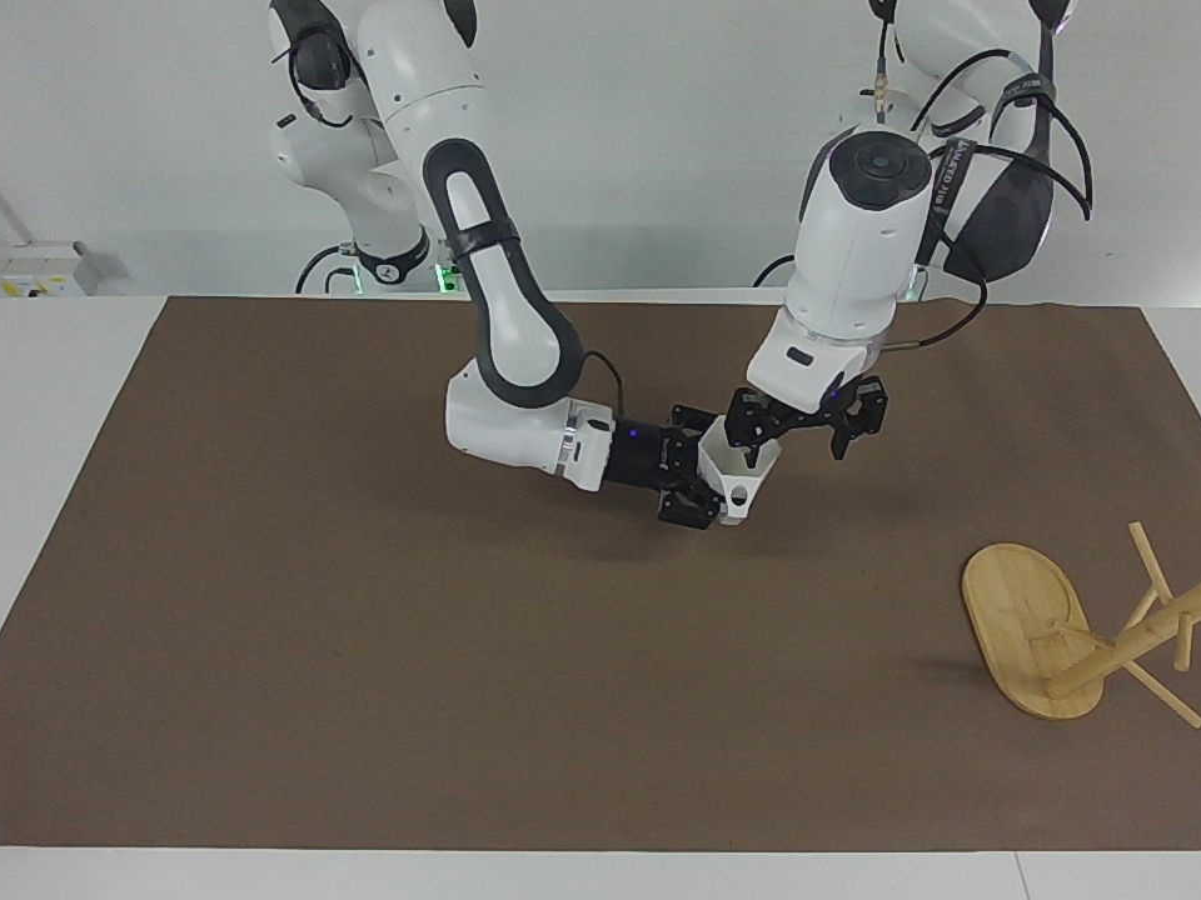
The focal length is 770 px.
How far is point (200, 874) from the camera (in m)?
0.763
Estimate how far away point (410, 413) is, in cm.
110.4
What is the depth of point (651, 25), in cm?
149.9
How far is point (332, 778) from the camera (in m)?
0.818
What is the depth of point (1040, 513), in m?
1.023
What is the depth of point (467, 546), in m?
0.982
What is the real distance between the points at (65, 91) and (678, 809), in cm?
178.7
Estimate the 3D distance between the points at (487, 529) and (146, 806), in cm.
45.9
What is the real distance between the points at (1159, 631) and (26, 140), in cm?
216.4
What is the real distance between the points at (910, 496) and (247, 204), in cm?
160.2
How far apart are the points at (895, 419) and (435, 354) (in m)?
0.690
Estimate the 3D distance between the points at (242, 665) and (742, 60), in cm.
140.7
